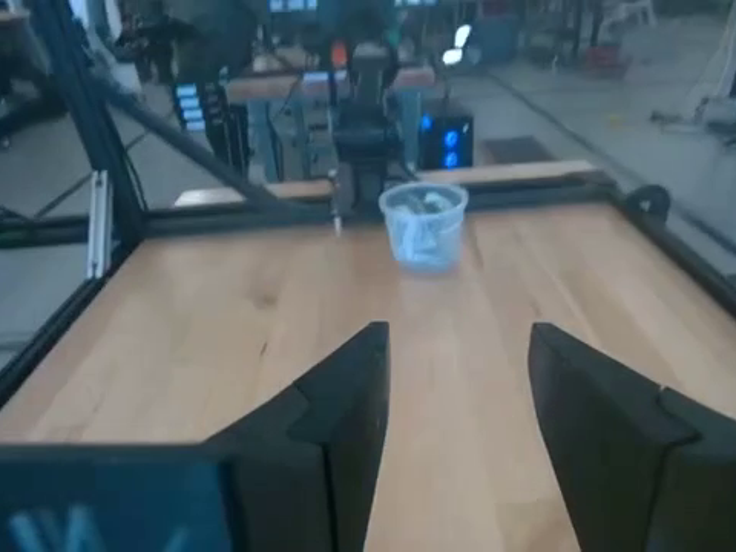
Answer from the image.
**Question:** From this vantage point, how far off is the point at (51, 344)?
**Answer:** 22.5 in or so.

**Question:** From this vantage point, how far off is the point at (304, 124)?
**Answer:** 75.5 in or so.

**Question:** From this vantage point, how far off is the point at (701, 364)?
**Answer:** 16.8 in or so.

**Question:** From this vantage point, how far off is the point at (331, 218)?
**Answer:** 29.9 in or so.

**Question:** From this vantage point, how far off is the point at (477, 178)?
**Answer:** 33.6 in or so.

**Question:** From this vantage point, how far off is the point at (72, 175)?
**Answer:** 145.3 in or so.

